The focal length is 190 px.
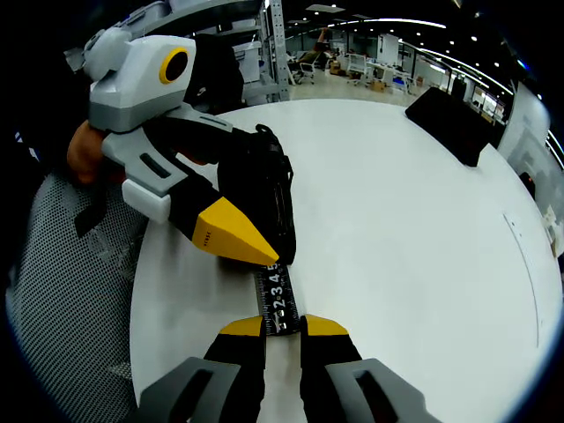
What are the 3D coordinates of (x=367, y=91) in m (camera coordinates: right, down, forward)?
(1.629, -2.563, 2.667)

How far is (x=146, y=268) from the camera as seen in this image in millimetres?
157

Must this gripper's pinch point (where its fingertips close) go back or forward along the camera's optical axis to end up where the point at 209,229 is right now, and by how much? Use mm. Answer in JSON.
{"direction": "back", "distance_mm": 26}

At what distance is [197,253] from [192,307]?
0.05 meters

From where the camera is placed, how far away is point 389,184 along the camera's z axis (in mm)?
201

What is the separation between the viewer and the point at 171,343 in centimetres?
11.4

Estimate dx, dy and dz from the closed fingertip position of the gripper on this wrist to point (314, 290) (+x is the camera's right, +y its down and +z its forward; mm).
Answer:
(20, -9, 14)

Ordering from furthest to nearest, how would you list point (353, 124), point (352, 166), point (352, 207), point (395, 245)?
point (353, 124) → point (352, 166) → point (352, 207) → point (395, 245)

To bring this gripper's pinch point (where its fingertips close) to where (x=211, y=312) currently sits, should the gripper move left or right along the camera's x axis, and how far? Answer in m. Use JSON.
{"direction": "left", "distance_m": 0.063}

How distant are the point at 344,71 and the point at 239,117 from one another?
4454 mm

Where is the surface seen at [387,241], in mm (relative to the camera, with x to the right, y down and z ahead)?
(99, 17, 158)

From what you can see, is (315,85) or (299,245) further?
(315,85)

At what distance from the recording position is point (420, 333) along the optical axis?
105 millimetres

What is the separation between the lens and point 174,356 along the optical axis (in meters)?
0.11

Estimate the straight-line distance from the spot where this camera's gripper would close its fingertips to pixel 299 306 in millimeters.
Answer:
11

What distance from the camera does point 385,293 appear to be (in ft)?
0.43

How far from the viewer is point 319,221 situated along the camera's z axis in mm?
176

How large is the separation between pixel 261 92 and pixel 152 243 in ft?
3.02

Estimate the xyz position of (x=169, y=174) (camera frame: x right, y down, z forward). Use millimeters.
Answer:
(-70, -31, 97)

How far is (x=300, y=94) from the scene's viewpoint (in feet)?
8.04

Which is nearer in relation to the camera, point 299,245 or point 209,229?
point 209,229

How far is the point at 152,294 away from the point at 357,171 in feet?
0.88

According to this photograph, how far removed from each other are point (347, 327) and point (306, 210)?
11.6cm

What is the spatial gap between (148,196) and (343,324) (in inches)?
6.14

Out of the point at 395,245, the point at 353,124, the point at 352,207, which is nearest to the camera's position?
the point at 395,245

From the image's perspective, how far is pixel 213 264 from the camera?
15.9 centimetres

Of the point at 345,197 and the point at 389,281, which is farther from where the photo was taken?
the point at 345,197
